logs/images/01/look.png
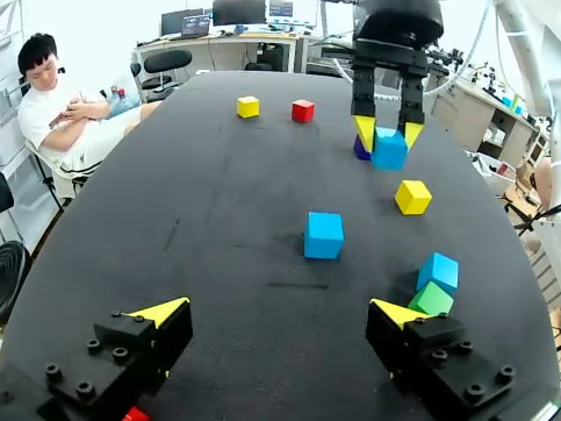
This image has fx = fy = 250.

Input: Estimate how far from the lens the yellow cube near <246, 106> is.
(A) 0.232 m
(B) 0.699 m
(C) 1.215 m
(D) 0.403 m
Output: (D)
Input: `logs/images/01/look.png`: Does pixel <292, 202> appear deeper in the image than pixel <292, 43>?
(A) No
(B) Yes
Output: (A)
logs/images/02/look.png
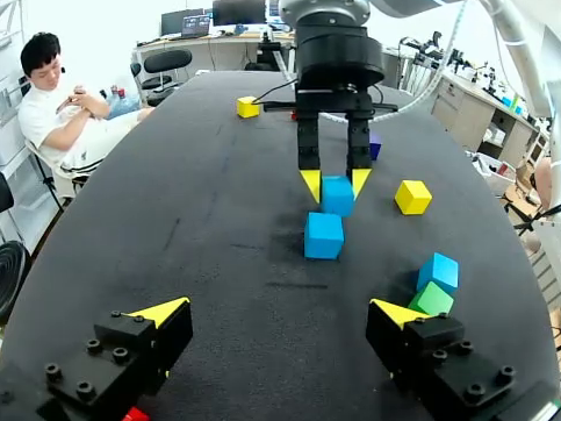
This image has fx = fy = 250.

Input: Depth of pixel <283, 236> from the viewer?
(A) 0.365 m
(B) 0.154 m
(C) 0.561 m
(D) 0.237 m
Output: (D)
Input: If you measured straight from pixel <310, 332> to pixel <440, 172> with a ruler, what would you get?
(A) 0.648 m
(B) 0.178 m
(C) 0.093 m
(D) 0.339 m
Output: (D)
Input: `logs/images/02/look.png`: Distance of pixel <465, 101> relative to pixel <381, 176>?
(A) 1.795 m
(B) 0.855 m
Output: (A)
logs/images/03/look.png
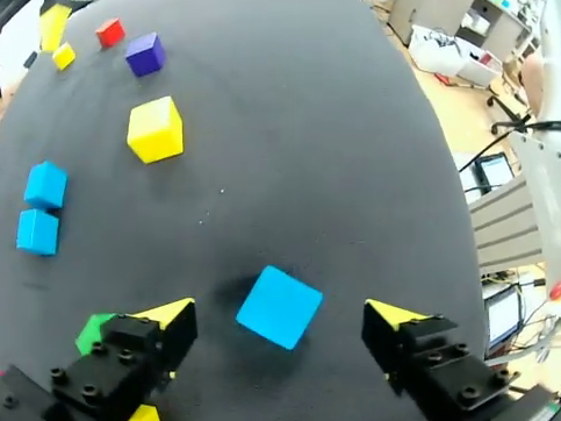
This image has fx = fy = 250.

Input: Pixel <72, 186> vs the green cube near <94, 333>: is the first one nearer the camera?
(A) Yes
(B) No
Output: (B)
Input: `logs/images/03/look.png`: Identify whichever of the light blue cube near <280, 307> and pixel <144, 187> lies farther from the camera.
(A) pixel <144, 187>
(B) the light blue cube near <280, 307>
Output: (A)
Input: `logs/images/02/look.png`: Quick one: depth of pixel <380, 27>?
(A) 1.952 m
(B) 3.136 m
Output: (A)
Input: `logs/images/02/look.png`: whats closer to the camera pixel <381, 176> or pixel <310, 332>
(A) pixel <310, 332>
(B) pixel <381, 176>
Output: (A)
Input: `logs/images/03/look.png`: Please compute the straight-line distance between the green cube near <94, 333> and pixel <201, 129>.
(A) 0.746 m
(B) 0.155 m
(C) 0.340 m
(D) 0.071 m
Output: (B)
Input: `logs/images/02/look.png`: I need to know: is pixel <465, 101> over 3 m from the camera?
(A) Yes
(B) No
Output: (B)
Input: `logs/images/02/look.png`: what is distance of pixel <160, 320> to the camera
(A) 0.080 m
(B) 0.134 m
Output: (A)
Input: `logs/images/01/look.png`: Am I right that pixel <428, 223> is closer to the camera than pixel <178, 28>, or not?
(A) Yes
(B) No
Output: (A)
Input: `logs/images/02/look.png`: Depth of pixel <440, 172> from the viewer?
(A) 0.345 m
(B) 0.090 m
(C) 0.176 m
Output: (A)
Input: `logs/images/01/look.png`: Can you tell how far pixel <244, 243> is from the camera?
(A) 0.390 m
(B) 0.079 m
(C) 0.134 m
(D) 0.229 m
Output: (D)
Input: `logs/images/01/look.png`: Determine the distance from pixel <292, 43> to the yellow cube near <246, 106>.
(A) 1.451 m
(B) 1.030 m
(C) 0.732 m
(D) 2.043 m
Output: (D)
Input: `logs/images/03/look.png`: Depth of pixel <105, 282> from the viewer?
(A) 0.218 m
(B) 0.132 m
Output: (B)
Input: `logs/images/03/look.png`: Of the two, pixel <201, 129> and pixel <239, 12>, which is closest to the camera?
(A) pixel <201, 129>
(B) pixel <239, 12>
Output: (A)
